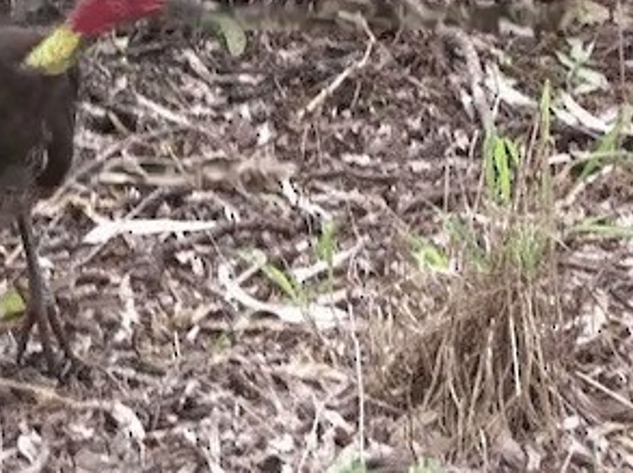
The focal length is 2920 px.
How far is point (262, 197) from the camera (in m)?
3.584
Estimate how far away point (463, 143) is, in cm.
356.6
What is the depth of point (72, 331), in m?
3.584
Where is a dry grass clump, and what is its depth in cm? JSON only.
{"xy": [489, 312], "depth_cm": 348.9}
